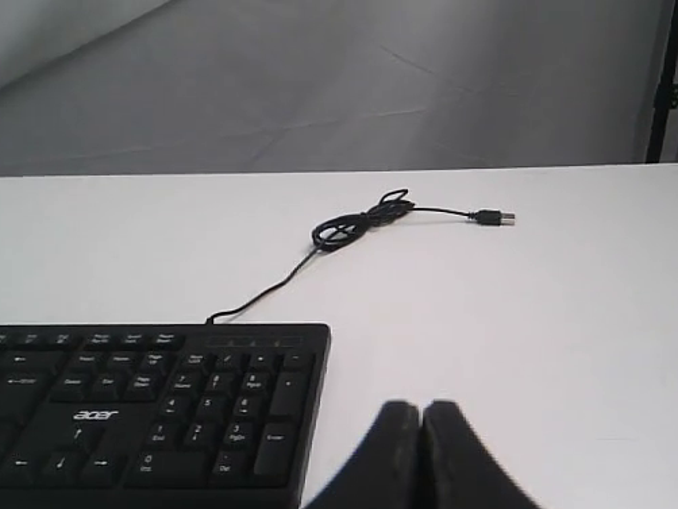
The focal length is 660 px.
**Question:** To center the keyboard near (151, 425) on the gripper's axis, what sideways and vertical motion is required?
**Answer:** You'd move 12.2 centimetres left and 9.4 centimetres down.

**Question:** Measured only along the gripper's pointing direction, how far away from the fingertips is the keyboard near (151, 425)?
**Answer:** Approx. 17.6 centimetres.

